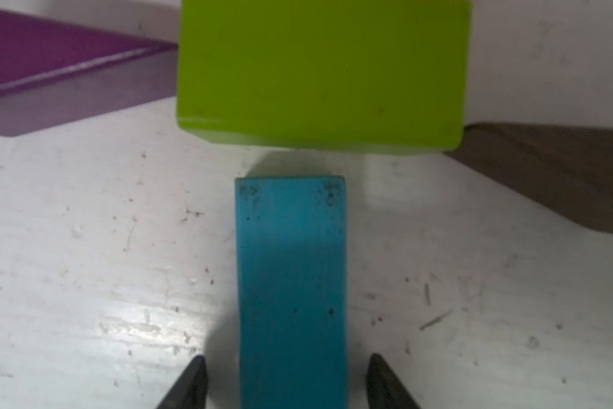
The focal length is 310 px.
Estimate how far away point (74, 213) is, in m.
0.095
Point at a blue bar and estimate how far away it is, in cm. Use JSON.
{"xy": [293, 304], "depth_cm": 8.2}
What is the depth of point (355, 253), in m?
0.096
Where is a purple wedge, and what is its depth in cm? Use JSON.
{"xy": [10, 64], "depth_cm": 6.5}
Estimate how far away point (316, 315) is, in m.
0.082
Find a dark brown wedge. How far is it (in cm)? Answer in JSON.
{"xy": [608, 183], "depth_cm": 6.7}
